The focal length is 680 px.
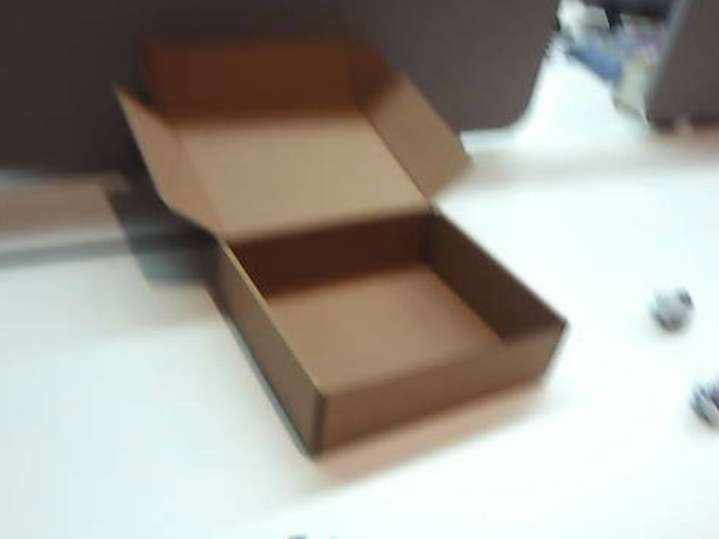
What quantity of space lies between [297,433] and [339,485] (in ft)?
0.167

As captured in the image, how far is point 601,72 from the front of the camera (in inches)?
47.63

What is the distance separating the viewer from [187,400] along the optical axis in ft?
1.562

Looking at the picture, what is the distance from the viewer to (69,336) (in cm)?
51.8

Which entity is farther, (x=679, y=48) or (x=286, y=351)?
(x=679, y=48)

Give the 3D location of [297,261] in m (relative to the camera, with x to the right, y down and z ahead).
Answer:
(-0.053, -0.007, 0.587)

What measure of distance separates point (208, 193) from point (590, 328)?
35.3 centimetres

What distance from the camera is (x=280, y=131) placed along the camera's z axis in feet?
2.191

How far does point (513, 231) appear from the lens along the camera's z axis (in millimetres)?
726

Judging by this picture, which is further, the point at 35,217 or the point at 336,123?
the point at 336,123

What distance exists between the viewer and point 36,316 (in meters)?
0.532

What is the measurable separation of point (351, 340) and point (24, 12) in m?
0.395

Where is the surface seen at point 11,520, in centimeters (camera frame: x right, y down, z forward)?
(-19.7, 14.2, 38.7)

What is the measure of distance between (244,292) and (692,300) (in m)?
0.435

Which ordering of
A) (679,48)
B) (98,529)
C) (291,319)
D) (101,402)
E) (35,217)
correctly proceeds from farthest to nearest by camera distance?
1. (679,48)
2. (35,217)
3. (291,319)
4. (101,402)
5. (98,529)

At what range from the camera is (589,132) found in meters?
0.986

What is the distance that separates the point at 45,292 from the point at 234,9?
1.040 feet

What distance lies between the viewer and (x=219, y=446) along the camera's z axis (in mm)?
445

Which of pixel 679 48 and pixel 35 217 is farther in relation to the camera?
pixel 679 48

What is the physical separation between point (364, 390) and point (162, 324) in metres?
0.198

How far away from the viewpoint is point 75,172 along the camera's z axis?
2.319ft

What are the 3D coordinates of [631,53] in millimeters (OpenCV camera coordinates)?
(434, -345, 1093)

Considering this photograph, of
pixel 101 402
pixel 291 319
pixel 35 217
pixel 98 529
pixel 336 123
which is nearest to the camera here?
pixel 98 529
